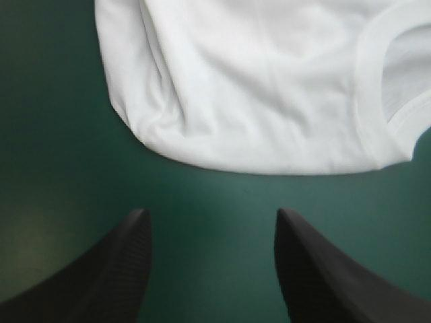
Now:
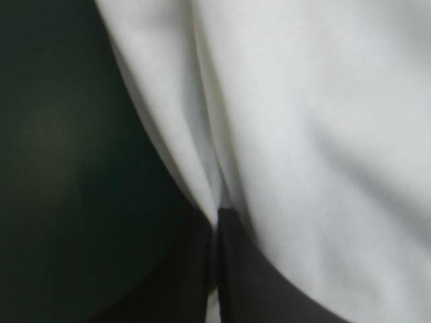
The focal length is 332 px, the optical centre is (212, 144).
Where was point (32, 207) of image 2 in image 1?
[66, 88]
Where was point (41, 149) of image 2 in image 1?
[73, 59]
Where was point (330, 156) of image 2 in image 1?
[205, 54]
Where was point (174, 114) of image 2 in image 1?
[133, 37]
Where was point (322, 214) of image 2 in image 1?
[207, 82]
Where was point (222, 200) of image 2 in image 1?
[158, 78]
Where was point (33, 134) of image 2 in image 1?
[69, 52]
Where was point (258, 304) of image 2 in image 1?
on the gripper
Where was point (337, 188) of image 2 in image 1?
[211, 69]
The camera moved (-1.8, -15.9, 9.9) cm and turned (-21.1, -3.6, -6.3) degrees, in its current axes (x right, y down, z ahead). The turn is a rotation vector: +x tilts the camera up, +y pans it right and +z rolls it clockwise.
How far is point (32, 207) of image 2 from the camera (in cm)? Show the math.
Match in image 1: (66, 88)
Lens distortion: small
Without the rotation = (66, 88) rotated by (21.1, 3.6, 6.3) degrees = (85, -67)
Parallax in y = -67 − 207 = -274 px
Pixels from centre = -67 − 144 = -211 px
Depth = (focal length × move down − pixels from centre × move ahead) / parallax = (332 × (-15.9) − (-211) × 9.9) / (-274) = (-5278.8 − (-2088.9)) / (-274) = -3189.9 / (-274) = 11.6 cm
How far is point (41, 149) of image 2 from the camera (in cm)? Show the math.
Match in image 1: (73, 59)
Lens distortion: small
Without the rotation = (73, 59) rotated by (21.1, 3.6, 6.3) degrees = (92, -105)
Parallax in y = -105 − 149 = -254 px
Pixels from centre = -105 − 144 = -249 px
Depth = (focal length × move down − pixels from centre × move ahead) / parallax = (332 × (-15.9) − (-249) × 9.9) / (-254) = (-5278.8 − (-2465.1)) / (-254) = -2813.7 / (-254) = 11.1 cm
